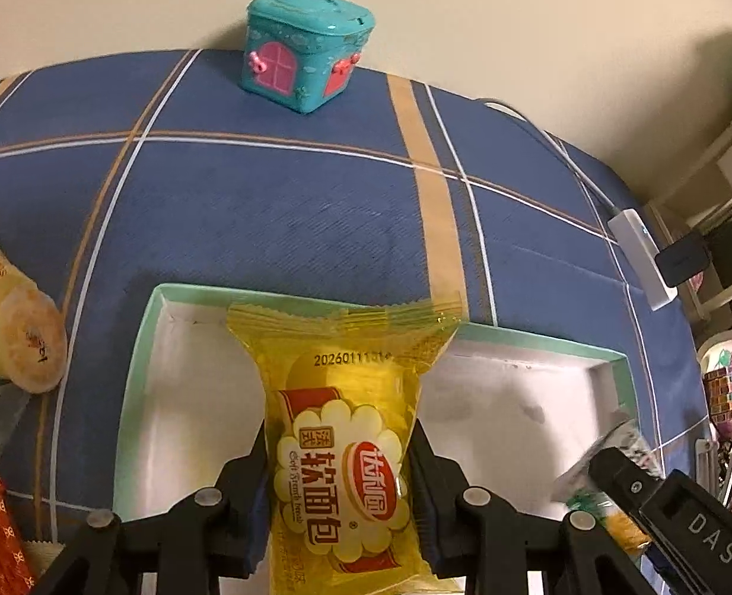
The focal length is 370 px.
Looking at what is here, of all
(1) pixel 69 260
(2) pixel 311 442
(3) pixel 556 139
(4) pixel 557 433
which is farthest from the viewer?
(3) pixel 556 139

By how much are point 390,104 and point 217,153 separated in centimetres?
17.0

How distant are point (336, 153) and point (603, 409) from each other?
0.264 m

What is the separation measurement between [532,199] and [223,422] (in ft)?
0.996

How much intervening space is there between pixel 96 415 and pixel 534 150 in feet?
1.471

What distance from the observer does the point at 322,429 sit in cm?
8.6

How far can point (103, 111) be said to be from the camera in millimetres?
202

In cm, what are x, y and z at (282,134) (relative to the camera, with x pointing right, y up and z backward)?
(-5.6, 11.7, -23.7)

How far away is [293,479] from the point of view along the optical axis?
8.3 cm

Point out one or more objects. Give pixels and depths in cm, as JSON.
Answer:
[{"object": "yellow bread packet", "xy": [346, 463], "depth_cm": 8.3}]

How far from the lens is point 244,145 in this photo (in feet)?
0.726

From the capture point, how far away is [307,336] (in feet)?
0.331

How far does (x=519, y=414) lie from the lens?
7.64 inches

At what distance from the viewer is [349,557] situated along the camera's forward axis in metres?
0.075

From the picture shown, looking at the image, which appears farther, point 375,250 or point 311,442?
point 375,250

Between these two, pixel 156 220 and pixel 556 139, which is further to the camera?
pixel 556 139

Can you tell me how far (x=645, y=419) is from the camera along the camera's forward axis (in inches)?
9.42

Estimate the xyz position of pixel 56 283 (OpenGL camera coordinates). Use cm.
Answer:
(-16.0, 1.3, -14.1)
